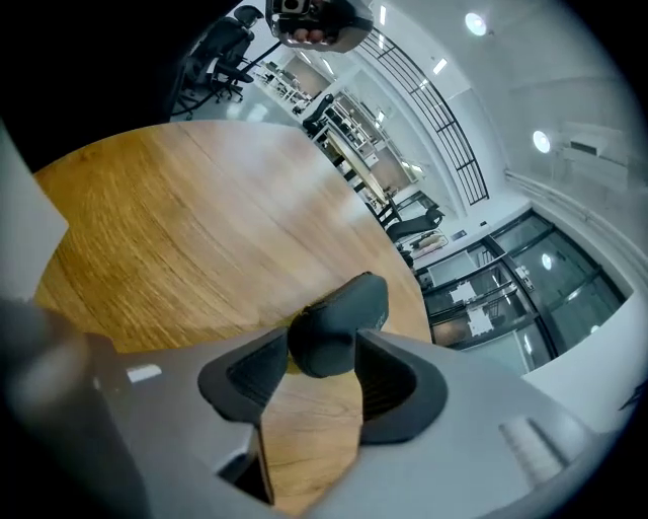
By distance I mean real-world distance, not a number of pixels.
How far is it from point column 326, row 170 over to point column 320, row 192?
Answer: 17.8 cm.
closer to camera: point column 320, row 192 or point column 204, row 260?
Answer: Point column 204, row 260.
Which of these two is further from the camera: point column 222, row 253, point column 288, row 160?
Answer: Point column 288, row 160.
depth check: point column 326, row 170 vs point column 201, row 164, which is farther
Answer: Point column 326, row 170.
